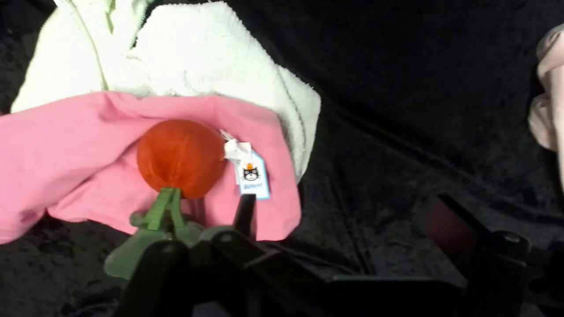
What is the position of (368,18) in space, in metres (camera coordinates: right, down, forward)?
(0.087, -0.145, 0.329)

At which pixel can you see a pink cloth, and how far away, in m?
[61, 141], 0.342 m

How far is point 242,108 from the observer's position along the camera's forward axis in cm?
31.9

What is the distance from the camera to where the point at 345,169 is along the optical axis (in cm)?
36.8

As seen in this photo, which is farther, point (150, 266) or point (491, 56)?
point (491, 56)

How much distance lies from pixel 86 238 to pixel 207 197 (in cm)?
19.5

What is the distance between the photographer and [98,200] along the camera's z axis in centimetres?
36.1

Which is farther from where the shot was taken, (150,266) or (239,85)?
(239,85)

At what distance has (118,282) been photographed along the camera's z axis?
43.0cm

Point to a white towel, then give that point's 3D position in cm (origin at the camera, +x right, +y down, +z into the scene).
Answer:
(198, 48), at (-8.3, -11.1, 31.9)

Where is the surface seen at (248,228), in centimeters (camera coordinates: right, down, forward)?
(-1.4, 2.7, 12.7)

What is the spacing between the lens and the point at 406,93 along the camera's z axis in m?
0.343

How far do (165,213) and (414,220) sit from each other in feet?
0.892

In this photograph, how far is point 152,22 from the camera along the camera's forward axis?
1.058 ft

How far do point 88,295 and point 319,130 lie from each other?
381 mm

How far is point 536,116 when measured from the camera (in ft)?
1.070

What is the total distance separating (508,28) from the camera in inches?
12.62

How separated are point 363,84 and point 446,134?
10.5 cm

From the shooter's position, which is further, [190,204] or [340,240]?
[340,240]
